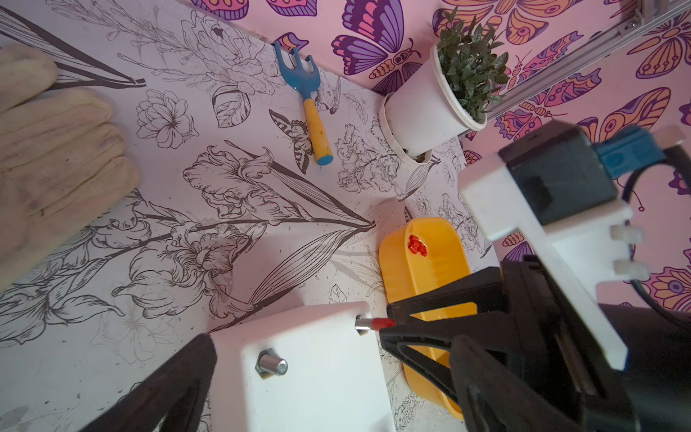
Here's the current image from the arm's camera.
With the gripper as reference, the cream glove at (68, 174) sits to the left.
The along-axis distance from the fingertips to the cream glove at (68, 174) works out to 120 millimetres.
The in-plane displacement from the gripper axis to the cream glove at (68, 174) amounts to 209 millimetres left and 27 millimetres up.
